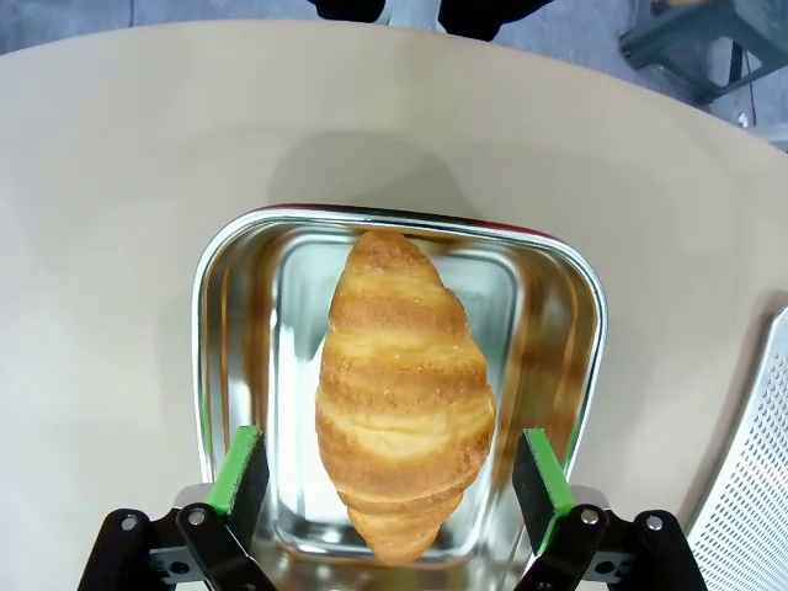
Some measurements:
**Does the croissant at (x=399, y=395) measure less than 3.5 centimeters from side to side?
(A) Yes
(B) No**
B

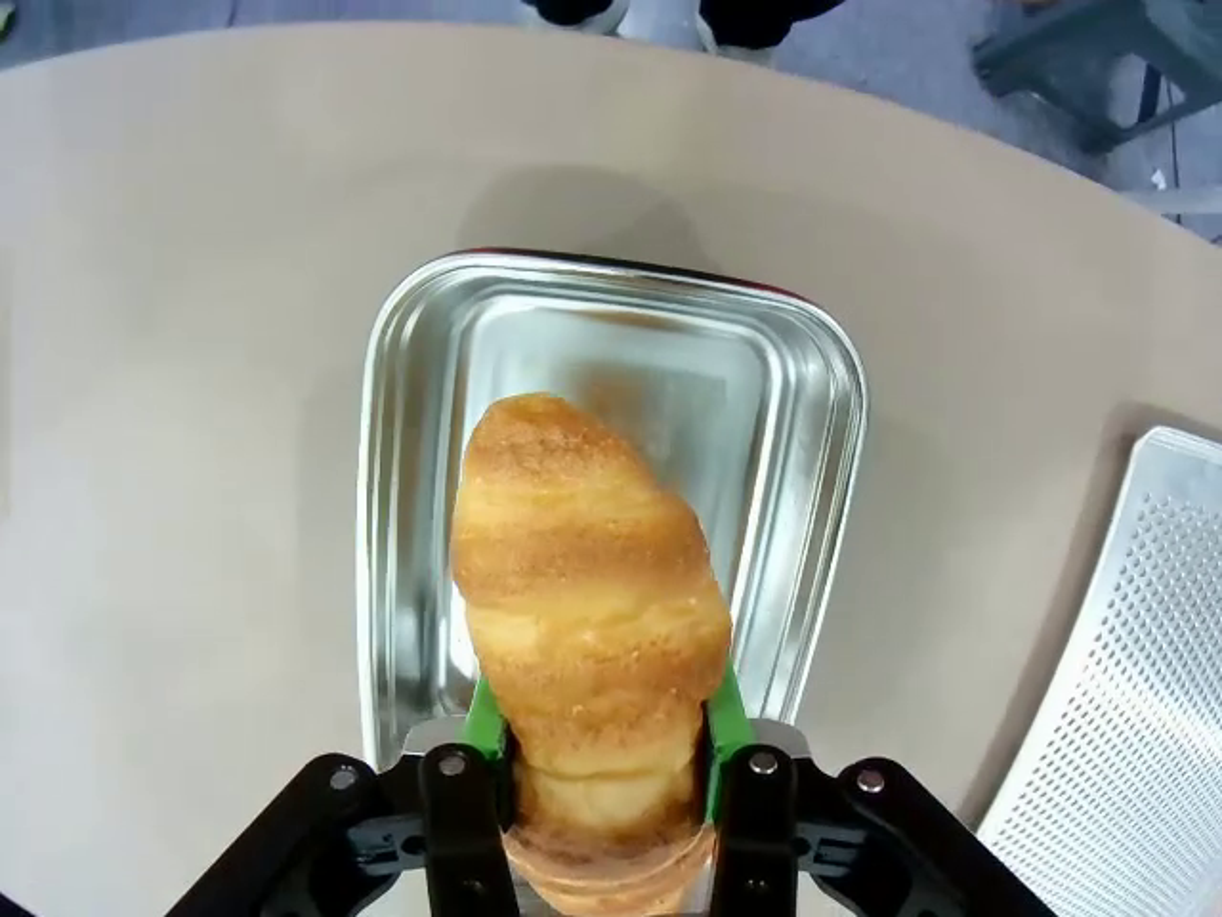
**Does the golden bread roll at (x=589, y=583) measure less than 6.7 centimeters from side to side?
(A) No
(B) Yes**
B

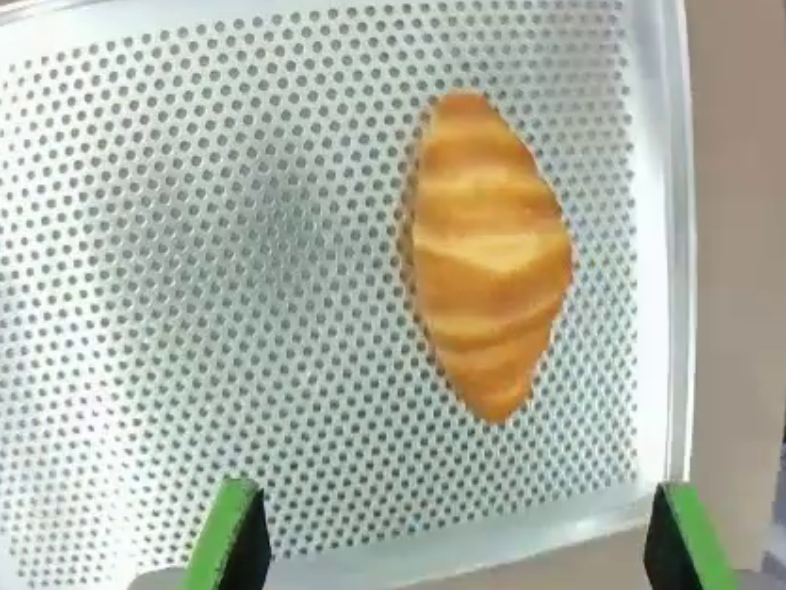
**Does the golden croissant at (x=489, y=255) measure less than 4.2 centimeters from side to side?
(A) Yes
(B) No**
B

